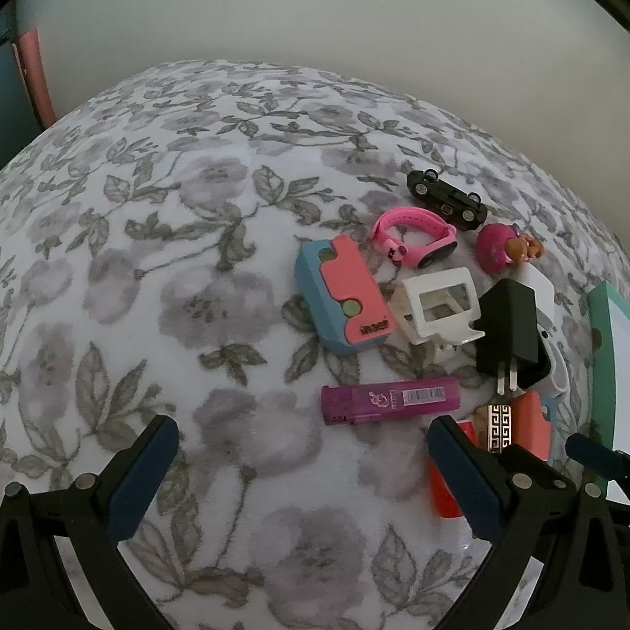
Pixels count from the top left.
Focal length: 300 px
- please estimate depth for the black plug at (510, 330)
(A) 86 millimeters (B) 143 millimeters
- (B) 143 millimeters
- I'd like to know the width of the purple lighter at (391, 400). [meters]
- 0.020 meters
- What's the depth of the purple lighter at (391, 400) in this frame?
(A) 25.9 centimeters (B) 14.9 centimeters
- (B) 14.9 centimeters
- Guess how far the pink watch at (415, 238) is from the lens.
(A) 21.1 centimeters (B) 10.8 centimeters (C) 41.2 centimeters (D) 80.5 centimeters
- (A) 21.1 centimeters
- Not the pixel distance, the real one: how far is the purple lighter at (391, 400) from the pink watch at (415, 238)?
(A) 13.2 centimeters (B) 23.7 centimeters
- (A) 13.2 centimeters
